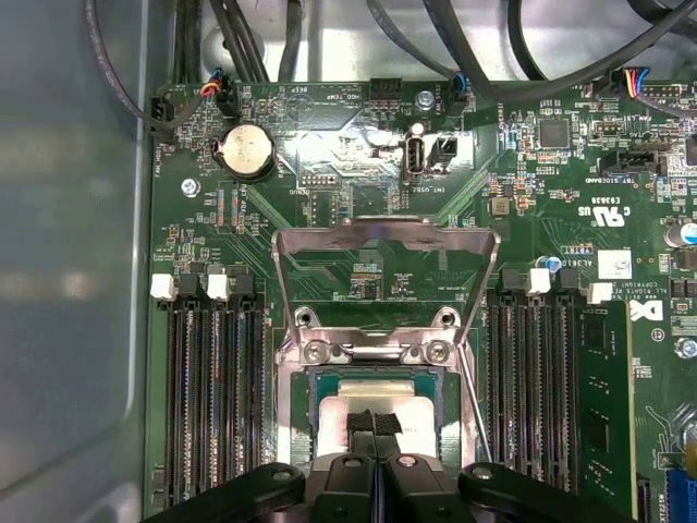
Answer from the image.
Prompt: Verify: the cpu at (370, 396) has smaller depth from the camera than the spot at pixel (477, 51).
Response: Yes

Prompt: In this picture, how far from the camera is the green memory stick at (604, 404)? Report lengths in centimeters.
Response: 14.5cm

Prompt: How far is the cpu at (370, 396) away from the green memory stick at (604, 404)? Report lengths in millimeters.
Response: 81mm

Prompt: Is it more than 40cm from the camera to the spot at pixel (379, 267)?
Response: No

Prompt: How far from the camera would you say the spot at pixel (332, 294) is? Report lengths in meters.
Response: 0.171m

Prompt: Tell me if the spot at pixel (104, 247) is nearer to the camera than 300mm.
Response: Yes

